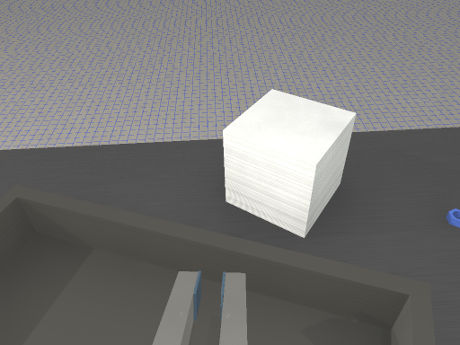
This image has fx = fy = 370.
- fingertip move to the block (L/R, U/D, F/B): right 1 inch, up 2 inches, forward 2 inches
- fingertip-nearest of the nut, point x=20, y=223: point x=20, y=223
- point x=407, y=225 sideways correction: right 4 inches
